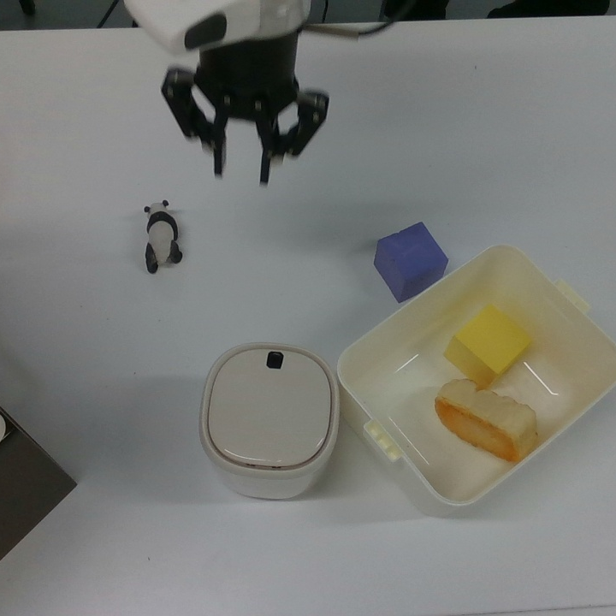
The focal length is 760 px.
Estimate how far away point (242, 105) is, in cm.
62.3
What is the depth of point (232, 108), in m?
0.627
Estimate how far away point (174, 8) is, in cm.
49.7
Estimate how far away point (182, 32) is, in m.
0.494
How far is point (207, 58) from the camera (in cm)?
56.9
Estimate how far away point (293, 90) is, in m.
0.608
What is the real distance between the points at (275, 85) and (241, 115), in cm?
6.0
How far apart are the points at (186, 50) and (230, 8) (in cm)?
4.0
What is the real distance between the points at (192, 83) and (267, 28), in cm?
11.7
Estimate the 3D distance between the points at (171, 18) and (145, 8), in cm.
2.2
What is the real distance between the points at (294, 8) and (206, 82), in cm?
11.4
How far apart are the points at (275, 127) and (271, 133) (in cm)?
2.6
